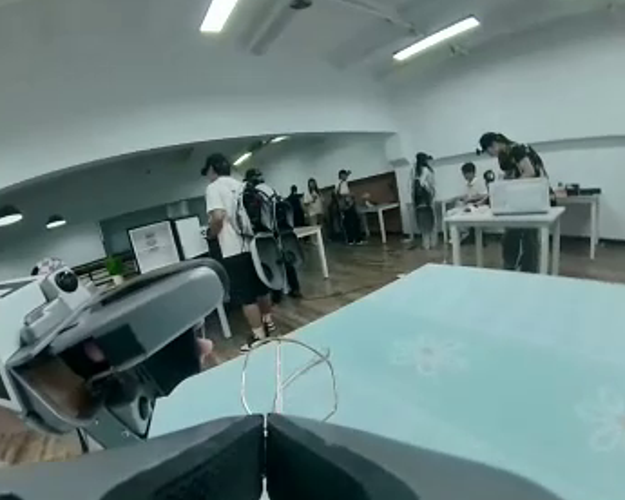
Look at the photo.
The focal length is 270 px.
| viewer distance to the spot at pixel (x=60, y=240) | 3.26 m |
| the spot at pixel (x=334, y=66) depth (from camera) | 4.12 m |
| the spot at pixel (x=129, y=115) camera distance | 2.41 m |
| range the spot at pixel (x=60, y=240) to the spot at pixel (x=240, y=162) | 3.44 m |
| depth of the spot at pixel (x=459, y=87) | 3.92 m |
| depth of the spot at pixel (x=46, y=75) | 1.77 m |
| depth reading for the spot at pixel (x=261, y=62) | 3.38 m |
